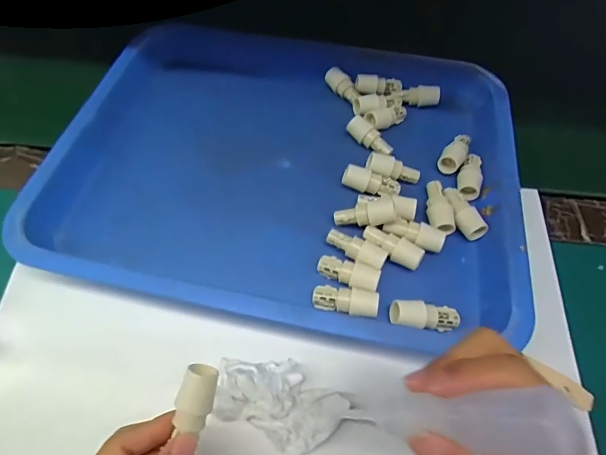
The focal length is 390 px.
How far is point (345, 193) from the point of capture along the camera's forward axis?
1.253 ft

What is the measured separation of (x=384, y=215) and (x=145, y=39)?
0.354 metres

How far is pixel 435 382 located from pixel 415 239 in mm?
170

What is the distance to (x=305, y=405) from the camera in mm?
300

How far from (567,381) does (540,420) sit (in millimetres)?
204

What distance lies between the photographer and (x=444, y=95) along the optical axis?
45.4cm

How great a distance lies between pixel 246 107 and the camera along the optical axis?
432 mm

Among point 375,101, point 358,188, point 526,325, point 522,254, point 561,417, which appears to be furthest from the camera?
point 375,101

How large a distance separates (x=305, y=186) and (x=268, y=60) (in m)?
0.182

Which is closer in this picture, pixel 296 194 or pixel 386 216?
pixel 386 216

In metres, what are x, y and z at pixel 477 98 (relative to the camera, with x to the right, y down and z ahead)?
(0.194, -0.145, 0.447)

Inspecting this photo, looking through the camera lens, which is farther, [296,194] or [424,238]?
[296,194]

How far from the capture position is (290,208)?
0.386 m

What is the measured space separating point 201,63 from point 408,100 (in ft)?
0.807

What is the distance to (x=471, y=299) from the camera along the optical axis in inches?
13.60

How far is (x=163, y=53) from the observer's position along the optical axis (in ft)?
1.485

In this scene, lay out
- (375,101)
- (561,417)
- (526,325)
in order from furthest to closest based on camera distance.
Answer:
(375,101) > (526,325) > (561,417)

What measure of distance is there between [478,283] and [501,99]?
0.705 feet

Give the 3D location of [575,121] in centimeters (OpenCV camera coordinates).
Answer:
(60.8, -23.9, 90.3)

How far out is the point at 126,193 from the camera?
369 mm

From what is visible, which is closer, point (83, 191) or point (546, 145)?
point (83, 191)

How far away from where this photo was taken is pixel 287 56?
471 millimetres

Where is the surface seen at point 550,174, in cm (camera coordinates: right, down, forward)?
(66.4, -14.1, 108.0)
